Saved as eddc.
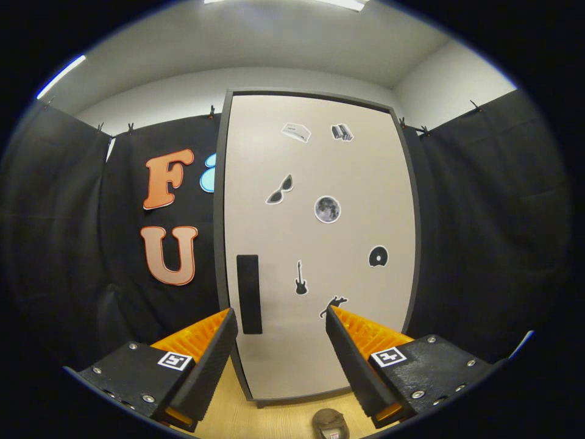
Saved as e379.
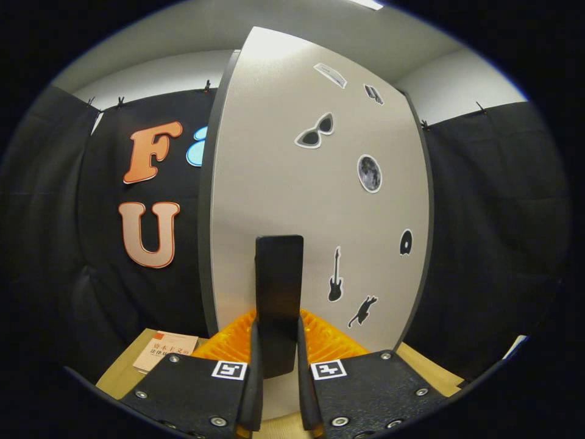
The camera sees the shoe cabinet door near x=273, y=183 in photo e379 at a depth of 163 mm.
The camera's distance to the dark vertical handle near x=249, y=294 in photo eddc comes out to 280 mm.
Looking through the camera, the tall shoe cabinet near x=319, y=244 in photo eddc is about 304 mm away.
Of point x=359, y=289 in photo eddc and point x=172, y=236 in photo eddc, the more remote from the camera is point x=172, y=236 in photo eddc.
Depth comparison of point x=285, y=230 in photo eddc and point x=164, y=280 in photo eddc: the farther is point x=164, y=280 in photo eddc.
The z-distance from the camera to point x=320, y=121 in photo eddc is 326 mm.
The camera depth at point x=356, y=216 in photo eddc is 318 mm.
